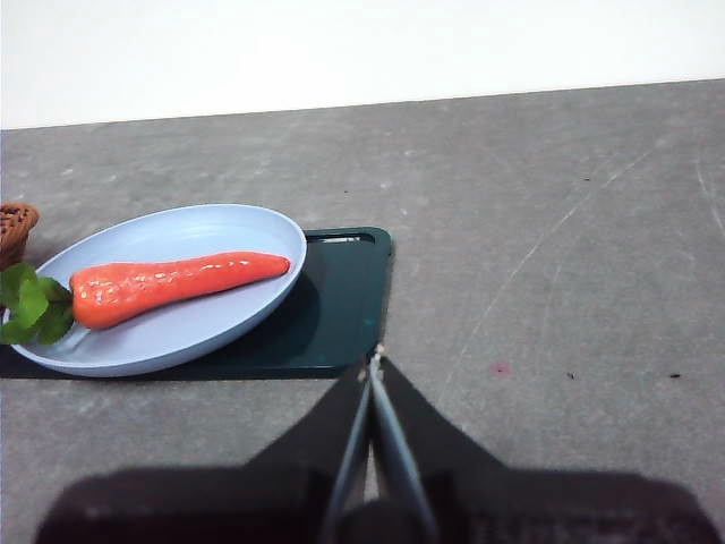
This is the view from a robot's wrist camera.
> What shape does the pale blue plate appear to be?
Oval
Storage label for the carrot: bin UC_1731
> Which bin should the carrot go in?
The carrot should go in bin UC_1731.
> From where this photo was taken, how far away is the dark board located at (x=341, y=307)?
13.5 inches
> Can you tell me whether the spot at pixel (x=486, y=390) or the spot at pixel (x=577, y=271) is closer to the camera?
The spot at pixel (x=486, y=390)
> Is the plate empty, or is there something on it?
The plate isn't empty, as it has an orange-red toy carrot with green leaves on it.
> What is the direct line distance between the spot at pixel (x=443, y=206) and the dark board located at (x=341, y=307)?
6.5 inches
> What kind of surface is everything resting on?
A mottled grey tabletop with a few scratches
